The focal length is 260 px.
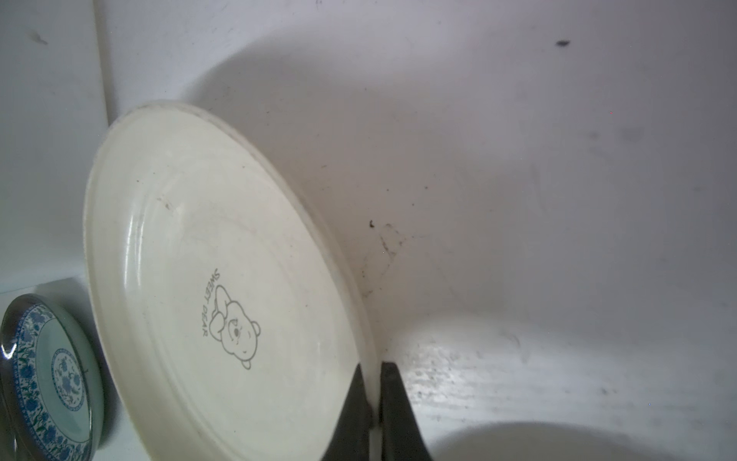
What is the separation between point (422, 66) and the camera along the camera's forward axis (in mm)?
111

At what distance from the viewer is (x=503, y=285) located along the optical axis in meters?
0.107

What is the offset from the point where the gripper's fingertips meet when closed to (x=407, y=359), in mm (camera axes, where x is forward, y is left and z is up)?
(29, -17, -8)

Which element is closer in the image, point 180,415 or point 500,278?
point 500,278

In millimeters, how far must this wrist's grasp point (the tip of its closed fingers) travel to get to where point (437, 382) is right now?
43

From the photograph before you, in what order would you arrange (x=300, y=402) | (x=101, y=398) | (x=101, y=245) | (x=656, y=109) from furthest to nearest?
(x=101, y=398), (x=101, y=245), (x=300, y=402), (x=656, y=109)

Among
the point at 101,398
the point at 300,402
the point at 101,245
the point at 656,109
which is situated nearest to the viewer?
the point at 656,109

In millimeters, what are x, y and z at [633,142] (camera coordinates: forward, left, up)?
(89, -91, 28)

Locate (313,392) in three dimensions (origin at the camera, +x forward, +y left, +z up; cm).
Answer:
(12.6, 2.8, -7.5)

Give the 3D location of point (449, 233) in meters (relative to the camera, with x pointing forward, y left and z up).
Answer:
(0.112, -0.034, -0.002)

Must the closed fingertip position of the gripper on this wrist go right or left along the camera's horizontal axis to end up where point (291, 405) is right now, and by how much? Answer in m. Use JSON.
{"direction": "left", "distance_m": 0.041}

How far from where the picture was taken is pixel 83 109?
16.6 centimetres

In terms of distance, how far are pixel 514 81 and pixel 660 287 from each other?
8.6 cm

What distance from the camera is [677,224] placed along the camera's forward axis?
8.7cm

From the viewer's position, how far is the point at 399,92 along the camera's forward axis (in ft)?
0.375

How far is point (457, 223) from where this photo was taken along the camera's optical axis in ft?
0.364

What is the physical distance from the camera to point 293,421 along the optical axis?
0.434 feet

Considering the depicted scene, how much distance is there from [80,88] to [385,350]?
0.793ft

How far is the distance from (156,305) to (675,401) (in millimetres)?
262

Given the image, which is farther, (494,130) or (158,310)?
(158,310)

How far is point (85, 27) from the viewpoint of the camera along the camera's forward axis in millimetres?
171

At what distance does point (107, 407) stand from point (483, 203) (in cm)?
33.1

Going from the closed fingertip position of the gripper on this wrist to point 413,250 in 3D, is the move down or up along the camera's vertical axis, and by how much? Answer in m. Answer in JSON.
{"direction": "up", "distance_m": 0.042}

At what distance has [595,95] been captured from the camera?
92 mm

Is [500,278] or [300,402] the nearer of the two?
[500,278]

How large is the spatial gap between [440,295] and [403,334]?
26 mm

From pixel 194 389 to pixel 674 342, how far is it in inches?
9.39
